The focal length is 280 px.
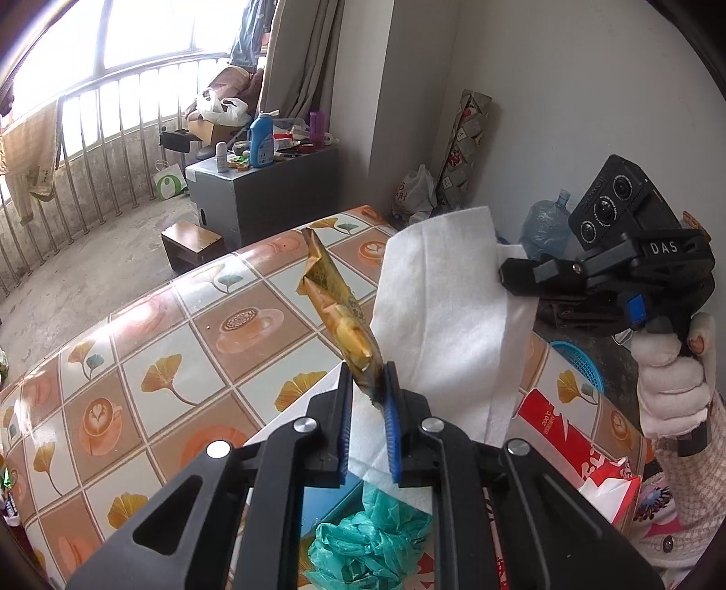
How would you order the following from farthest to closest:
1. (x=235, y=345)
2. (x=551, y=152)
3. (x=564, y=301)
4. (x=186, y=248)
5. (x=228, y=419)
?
(x=551, y=152), (x=186, y=248), (x=235, y=345), (x=228, y=419), (x=564, y=301)

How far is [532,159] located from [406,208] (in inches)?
30.75

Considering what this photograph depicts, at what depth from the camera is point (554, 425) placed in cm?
15.5

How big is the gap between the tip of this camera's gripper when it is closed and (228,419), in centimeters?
13.6

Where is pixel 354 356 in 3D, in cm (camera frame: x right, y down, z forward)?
(-0.3, 1.7, 9.5)

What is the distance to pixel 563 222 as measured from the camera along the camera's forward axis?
104.8cm

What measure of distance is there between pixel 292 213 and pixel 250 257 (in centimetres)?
80.3

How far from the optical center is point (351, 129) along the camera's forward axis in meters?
1.116

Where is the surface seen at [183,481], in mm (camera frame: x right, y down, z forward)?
(-45, 44, 49)

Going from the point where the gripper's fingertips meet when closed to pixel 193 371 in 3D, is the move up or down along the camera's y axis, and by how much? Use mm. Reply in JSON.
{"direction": "down", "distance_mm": 25}

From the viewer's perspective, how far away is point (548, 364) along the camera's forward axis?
26.4 centimetres

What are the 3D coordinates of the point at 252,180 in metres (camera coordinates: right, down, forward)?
(-0.364, -0.409, 0.801)

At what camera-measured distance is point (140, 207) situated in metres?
1.439

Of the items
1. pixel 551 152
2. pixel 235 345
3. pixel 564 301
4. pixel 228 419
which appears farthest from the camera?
pixel 551 152

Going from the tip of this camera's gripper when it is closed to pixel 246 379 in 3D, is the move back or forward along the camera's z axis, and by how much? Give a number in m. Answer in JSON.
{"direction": "forward", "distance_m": 0.090}

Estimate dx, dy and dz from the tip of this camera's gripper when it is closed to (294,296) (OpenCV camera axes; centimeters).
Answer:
(-7.5, -4.5, 16.9)

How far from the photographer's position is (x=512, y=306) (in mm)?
112

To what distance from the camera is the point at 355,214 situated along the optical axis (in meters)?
0.450

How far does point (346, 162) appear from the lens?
123.2 centimetres

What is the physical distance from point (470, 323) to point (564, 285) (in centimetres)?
4.8

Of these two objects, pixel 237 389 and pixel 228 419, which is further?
pixel 237 389

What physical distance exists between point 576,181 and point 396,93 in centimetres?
102.4

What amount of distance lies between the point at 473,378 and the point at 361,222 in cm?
35.9

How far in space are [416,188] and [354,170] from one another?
34.6 cm

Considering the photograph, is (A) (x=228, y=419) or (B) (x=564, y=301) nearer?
(B) (x=564, y=301)

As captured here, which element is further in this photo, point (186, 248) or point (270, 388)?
point (186, 248)

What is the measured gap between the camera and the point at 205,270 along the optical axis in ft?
1.024
